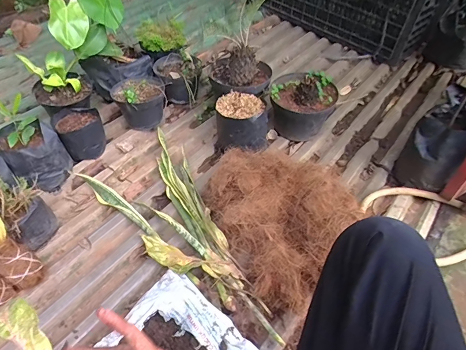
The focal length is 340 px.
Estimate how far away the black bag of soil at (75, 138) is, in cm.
108.3
